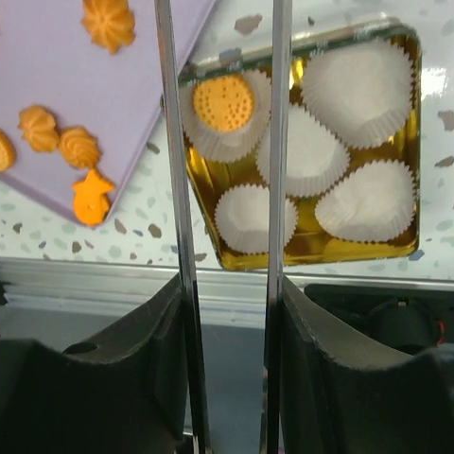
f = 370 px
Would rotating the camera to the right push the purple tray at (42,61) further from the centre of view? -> Yes
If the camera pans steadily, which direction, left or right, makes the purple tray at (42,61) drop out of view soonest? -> Right
